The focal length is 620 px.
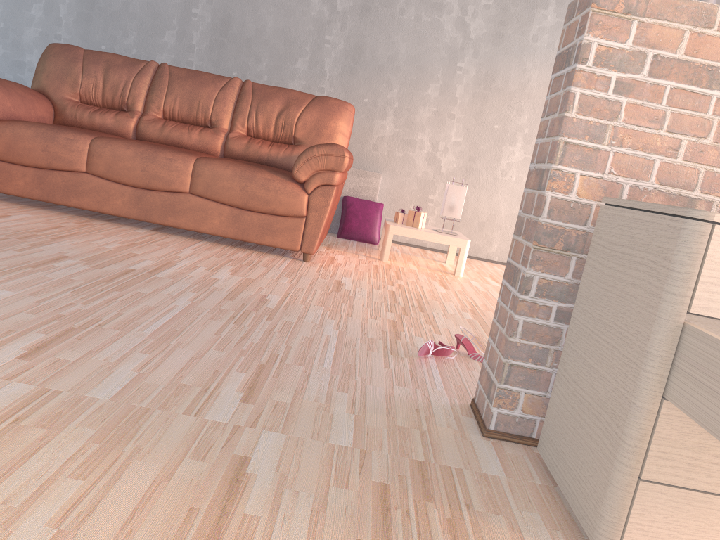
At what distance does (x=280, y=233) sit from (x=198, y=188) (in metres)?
0.49

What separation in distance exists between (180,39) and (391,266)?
261 cm

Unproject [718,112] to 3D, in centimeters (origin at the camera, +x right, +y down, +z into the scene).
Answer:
(79, -35, 137)

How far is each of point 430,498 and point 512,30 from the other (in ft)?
14.5

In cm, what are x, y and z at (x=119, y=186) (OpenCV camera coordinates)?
(-129, -45, 334)

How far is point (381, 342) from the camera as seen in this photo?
2.13 meters

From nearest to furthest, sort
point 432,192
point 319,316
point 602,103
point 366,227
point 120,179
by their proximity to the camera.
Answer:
1. point 602,103
2. point 319,316
3. point 120,179
4. point 366,227
5. point 432,192

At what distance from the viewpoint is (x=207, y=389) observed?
1452 millimetres

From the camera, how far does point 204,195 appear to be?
10.9 ft

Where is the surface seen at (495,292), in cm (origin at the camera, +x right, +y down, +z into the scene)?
(79, 13, 364)

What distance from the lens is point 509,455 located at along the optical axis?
142 centimetres

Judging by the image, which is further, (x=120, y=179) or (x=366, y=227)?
(x=366, y=227)

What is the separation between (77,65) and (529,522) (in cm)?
391

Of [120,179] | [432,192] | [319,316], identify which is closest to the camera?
[319,316]

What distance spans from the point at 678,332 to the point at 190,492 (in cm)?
83

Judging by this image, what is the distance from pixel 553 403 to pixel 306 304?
1246 mm

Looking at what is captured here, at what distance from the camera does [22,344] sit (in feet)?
4.92

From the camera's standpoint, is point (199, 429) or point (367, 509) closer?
point (367, 509)

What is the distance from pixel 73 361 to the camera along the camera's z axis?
1.46m

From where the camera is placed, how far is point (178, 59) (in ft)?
16.1

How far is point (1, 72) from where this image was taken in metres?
4.95

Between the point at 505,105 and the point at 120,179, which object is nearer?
the point at 120,179

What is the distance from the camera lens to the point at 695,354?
944mm
